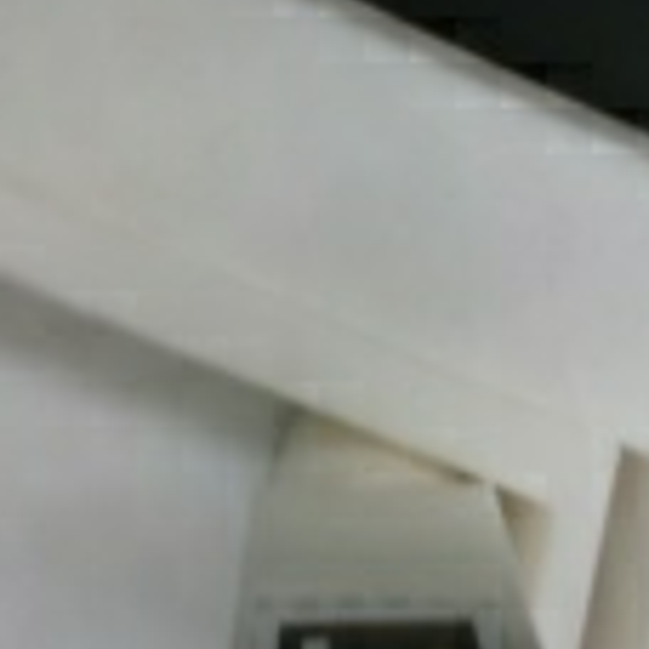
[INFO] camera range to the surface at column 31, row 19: 107 millimeters.
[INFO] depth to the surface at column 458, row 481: 118 millimeters.
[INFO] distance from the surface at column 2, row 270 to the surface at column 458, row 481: 60 millimeters.
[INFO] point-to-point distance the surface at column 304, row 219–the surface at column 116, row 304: 24 millimeters.
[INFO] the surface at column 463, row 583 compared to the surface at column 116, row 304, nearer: The surface at column 463, row 583.
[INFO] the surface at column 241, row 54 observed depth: 108 millimeters.
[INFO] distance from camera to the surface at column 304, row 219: 111 millimeters.
